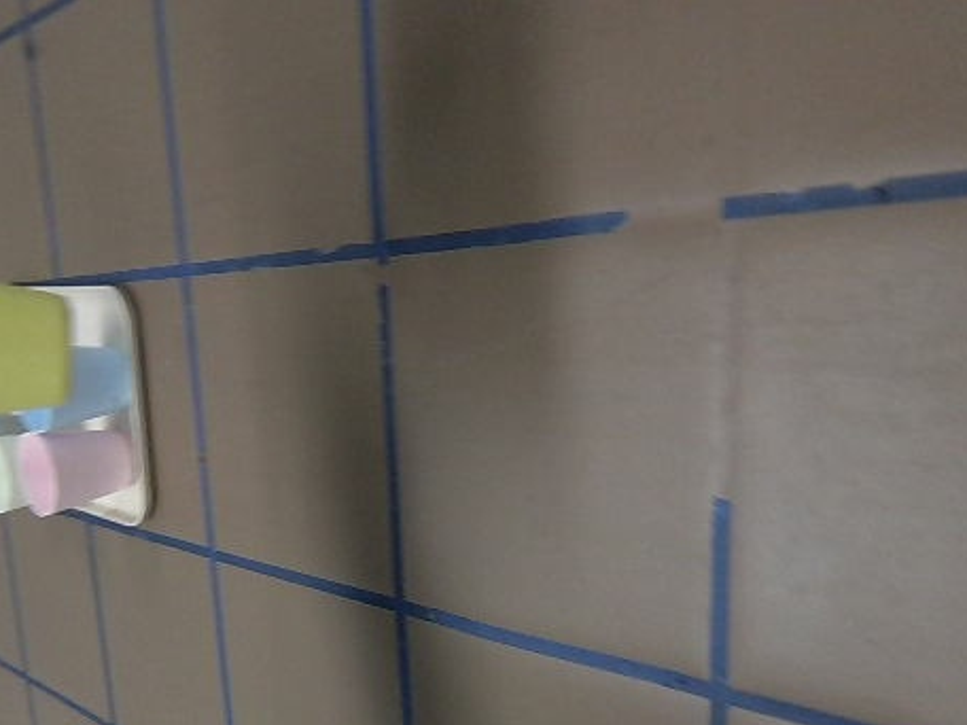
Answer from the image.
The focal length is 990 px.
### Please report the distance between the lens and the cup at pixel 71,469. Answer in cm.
That's 86.5 cm.

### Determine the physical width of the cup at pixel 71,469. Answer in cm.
About 6.4 cm.

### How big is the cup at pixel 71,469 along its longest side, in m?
Around 0.097 m long.

